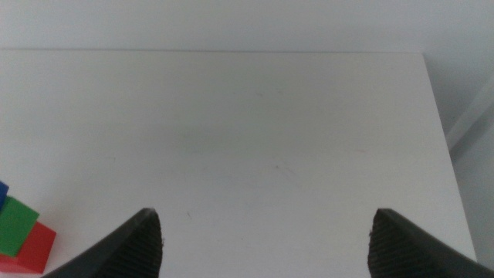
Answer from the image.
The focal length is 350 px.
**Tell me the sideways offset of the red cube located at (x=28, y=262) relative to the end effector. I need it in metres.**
Left by 0.242 metres

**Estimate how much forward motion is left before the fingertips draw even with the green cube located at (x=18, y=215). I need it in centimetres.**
Around 20.0 centimetres

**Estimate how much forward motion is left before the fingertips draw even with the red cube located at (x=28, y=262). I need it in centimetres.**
Around 20.5 centimetres

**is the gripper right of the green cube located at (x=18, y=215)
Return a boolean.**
True

